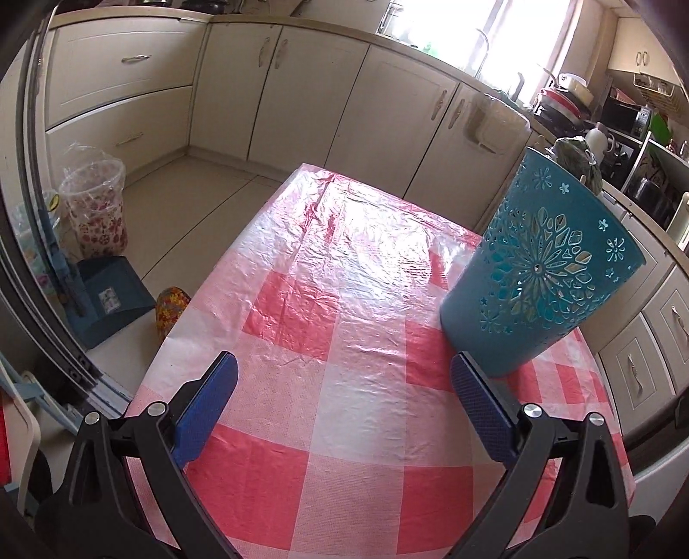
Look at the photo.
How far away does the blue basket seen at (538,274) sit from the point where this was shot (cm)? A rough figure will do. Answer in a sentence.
Seen from the camera, the blue basket seen at (538,274) lies at a depth of 13 cm.
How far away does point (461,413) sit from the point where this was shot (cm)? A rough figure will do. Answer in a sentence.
Seen from the camera, point (461,413) lies at a depth of 16 cm.
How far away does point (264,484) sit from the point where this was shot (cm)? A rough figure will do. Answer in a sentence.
Seen from the camera, point (264,484) lies at a depth of 9 cm.
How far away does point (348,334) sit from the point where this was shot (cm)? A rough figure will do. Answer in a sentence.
Seen from the camera, point (348,334) lies at a depth of 18 cm.
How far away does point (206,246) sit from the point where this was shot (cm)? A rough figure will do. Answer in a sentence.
Seen from the camera, point (206,246) lies at a depth of 78 cm.
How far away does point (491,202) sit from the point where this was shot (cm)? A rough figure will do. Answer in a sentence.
Seen from the camera, point (491,202) lies at a depth of 102 cm.
